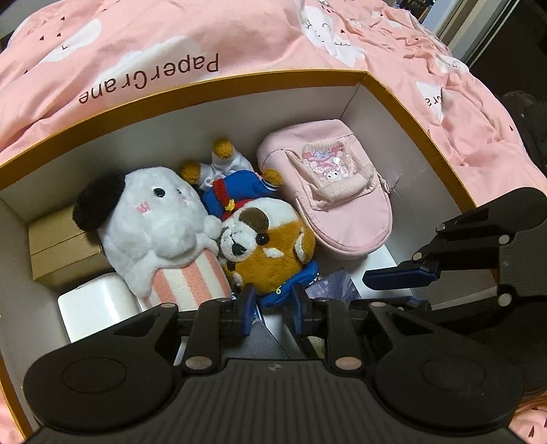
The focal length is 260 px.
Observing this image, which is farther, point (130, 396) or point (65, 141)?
point (65, 141)

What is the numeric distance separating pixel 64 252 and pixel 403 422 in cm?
18.1

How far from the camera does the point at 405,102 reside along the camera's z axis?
0.36 meters

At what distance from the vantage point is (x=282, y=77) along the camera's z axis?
15.2 cm

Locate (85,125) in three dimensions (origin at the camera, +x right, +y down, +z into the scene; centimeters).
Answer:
(-10.1, -5.5, 10.1)

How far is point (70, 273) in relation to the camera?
0.13 metres

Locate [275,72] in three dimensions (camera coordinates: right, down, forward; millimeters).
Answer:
(1, -102, 146)

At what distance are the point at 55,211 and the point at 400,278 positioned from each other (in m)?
0.23

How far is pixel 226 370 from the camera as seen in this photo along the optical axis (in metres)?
0.06

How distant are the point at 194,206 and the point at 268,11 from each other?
0.30 metres

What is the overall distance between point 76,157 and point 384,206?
228 mm

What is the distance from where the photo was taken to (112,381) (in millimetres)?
44

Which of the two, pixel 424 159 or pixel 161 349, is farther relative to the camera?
pixel 424 159

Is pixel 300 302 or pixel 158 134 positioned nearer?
pixel 300 302

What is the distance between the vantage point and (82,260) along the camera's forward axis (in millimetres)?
125

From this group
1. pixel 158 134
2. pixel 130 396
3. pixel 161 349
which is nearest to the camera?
pixel 130 396

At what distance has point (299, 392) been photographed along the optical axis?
0.05m

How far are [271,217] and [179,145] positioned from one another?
0.263 feet

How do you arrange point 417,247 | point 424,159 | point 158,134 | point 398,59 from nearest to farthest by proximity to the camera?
point 158,134 → point 424,159 → point 417,247 → point 398,59

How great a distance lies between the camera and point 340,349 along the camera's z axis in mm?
67

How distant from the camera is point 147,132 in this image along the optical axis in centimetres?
13.3

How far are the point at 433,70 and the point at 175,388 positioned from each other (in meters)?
0.75

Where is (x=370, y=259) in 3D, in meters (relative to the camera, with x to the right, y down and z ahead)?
(0.095, 0.031, 0.237)
